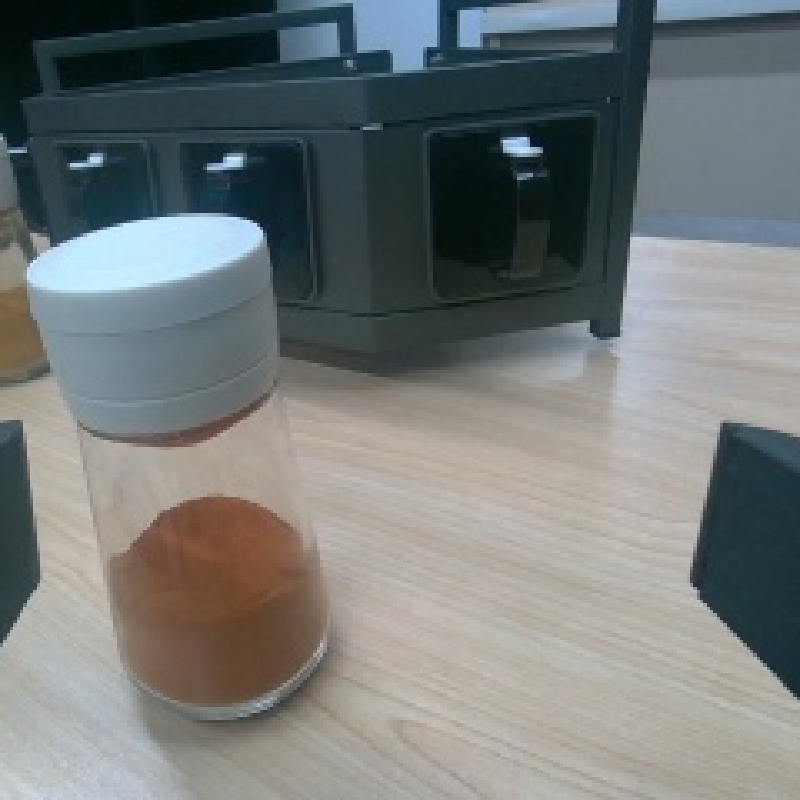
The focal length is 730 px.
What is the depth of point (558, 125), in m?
0.370
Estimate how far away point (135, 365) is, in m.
0.175
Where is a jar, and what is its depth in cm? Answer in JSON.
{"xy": [151, 291], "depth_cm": 16.7}
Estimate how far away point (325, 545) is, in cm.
30.2
